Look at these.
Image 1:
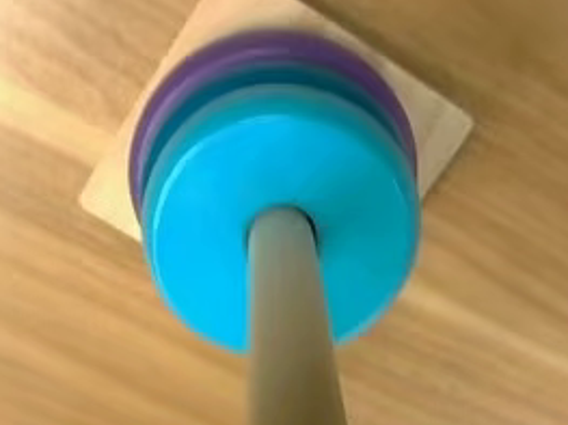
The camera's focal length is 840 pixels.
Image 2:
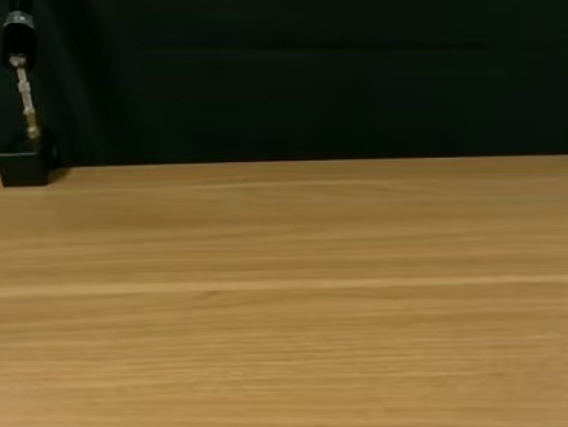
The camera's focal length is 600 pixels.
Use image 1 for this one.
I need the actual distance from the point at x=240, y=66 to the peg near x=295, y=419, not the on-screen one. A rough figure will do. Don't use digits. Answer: eleven centimetres
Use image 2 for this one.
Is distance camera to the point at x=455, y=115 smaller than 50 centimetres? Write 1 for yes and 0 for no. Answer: 0
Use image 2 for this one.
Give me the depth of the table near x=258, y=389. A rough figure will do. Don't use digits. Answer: thirty-three centimetres
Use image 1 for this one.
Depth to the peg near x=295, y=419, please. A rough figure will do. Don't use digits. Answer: eleven centimetres
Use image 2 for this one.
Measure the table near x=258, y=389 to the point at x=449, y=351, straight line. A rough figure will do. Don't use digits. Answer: twelve centimetres
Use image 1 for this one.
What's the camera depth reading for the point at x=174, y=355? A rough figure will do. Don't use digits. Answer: twenty-eight centimetres
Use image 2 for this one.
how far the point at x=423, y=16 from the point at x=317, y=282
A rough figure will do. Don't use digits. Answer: thirty-eight centimetres
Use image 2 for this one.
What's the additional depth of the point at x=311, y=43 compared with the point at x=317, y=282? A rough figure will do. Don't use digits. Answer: twenty-six centimetres
